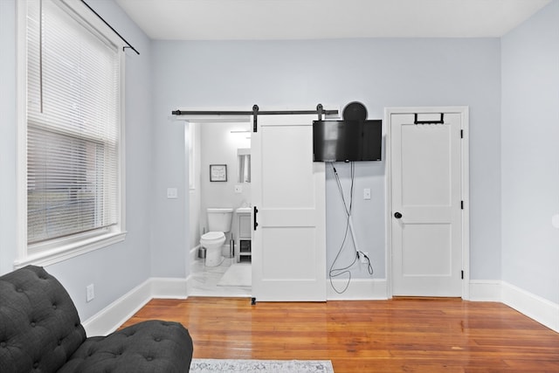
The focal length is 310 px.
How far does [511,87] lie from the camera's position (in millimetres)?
3375

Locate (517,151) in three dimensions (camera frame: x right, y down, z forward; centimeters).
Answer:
(248, -36, 328)

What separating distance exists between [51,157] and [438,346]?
3.19 m

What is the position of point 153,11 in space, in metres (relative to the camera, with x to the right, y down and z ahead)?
(-1.21, -1.67, 3.01)

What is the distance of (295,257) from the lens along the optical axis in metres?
3.51

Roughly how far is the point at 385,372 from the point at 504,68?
11.1 ft

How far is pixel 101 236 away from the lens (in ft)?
8.73

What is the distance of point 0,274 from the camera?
172 centimetres

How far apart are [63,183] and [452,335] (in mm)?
3306

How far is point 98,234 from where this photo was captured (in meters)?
2.69

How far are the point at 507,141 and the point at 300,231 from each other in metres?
2.45

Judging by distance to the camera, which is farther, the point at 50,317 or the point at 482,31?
the point at 482,31

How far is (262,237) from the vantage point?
3.52 metres

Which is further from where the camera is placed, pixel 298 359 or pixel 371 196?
pixel 371 196

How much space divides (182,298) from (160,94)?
233cm

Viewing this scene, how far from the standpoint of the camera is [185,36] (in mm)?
3506

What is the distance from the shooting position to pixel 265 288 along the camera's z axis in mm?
3479

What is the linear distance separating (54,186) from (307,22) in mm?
2680

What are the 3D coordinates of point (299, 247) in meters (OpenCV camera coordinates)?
(0.22, 0.68, 3.51)

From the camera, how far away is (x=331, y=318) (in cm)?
303

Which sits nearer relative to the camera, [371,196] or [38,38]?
[38,38]

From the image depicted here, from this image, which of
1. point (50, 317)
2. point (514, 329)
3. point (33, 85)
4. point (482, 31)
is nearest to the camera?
point (50, 317)

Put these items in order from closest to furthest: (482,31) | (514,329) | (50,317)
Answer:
(50,317) < (514,329) < (482,31)
